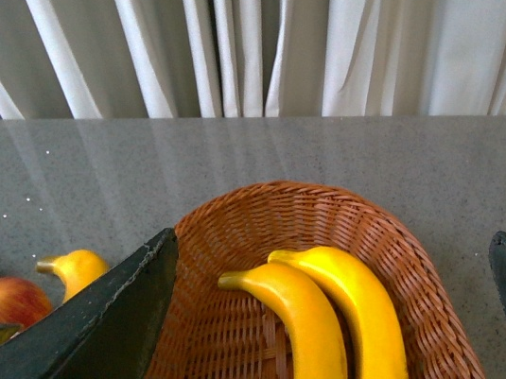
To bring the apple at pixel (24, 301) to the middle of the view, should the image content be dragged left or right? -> right
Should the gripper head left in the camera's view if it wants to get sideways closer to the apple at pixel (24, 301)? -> yes
